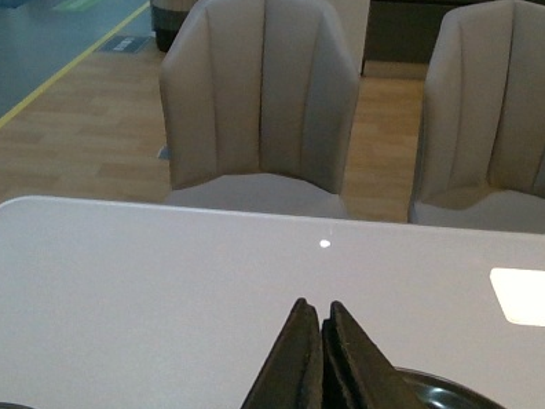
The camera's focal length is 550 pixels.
The depth of point column 252, row 7 is one hundred thirty-one centimetres.
Point column 281, row 69 lies at roughly one hundred thirty-six centimetres from the camera.
The depth of point column 174, row 117 is one hundred thirty-four centimetres.
Point column 81, row 386 appears at a camera distance of fifty-two centimetres.
The distance between the lens and point column 490, row 186 is one hundred forty-eight centimetres.
From where the picture was taken, point column 273, row 32 is about one hundred thirty-two centimetres away.
Point column 394, row 288 has a depth from the camera of sixty-five centimetres.
